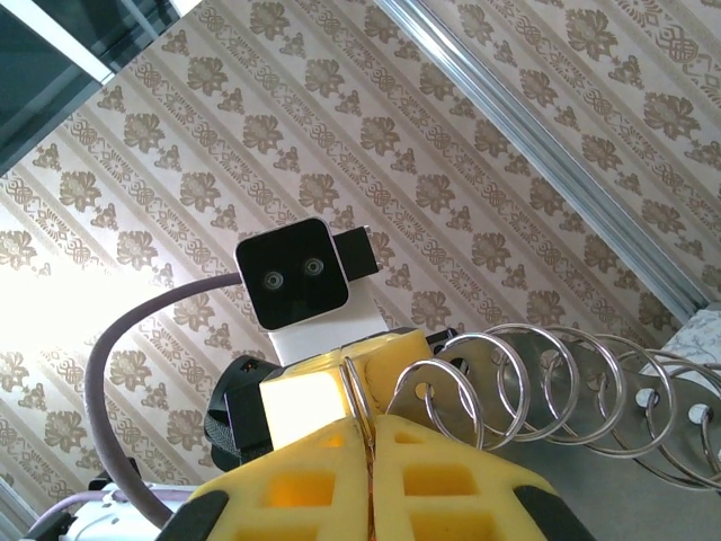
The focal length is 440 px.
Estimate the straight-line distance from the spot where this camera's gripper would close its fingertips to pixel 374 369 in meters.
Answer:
0.018

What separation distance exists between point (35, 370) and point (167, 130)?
0.447 m

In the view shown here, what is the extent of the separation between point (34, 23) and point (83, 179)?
5.526 ft

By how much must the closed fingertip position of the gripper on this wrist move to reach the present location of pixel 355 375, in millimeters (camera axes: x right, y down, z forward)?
(-3, -12, 7)

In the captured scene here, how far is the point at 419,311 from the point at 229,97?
0.480 metres

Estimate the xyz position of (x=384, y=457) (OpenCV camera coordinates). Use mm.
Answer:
(3, 31, 72)

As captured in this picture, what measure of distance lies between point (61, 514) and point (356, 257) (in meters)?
0.331

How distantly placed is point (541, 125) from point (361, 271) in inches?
25.39

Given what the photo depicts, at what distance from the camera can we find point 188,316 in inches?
28.41

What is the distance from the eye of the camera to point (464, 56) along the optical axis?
71.9 centimetres

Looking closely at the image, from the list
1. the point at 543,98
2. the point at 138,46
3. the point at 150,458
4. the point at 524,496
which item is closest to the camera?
the point at 524,496

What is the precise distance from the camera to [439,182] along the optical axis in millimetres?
746

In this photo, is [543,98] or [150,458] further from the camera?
[150,458]

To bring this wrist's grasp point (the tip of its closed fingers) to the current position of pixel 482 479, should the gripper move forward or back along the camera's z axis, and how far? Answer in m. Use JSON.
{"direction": "back", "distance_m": 0.028}

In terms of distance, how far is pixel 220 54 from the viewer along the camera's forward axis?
73.3 centimetres

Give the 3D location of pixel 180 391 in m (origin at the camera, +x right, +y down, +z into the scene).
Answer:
(-0.300, 0.199, 0.717)

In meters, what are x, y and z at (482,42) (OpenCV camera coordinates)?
(0.184, -0.353, 0.677)

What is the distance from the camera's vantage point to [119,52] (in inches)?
97.30

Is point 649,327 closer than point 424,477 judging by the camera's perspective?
No

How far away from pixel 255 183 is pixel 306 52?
0.240 m

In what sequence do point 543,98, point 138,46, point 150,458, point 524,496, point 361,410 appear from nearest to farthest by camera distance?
point 524,496 → point 361,410 → point 543,98 → point 150,458 → point 138,46

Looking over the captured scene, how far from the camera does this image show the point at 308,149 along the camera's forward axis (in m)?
0.739

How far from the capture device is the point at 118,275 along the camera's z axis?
717 millimetres

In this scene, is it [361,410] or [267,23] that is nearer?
[361,410]

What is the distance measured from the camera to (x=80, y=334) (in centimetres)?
71.2

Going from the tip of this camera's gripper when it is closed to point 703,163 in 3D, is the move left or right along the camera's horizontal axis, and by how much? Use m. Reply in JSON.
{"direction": "right", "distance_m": 0.415}

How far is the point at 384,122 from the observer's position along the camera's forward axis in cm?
74.5
